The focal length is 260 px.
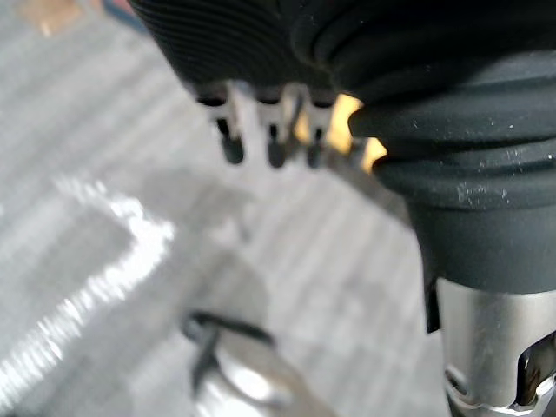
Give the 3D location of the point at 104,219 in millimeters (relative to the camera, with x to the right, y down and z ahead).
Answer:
(-357, 6, 513)

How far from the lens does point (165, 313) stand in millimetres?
496

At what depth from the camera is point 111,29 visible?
2.026 feet

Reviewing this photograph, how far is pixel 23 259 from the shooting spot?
0.466 metres

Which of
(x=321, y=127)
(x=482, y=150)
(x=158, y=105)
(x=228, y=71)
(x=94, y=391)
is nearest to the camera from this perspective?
(x=482, y=150)

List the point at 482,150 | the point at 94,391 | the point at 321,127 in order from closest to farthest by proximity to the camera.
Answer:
the point at 482,150 < the point at 321,127 < the point at 94,391

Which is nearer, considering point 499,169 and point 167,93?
point 499,169

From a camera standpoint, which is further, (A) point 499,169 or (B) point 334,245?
(B) point 334,245

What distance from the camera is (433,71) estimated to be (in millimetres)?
62

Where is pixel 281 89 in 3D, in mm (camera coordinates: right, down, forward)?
(-3, -55, 114)

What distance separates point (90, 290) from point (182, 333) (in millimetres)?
184

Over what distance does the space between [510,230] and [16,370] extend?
0.674 metres

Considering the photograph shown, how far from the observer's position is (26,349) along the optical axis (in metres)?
0.436

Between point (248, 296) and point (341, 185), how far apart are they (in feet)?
1.112

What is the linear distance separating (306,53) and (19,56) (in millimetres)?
814

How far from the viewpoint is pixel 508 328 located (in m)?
0.086

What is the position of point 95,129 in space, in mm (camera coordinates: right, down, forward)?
(-401, -181, 549)

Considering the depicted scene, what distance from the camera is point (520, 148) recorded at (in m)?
0.064

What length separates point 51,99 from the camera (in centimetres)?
54.5

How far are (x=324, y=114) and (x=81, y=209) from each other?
22.13 inches

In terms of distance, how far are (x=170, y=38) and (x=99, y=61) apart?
0.715 m

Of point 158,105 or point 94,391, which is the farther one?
point 158,105

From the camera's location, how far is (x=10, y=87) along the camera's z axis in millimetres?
531
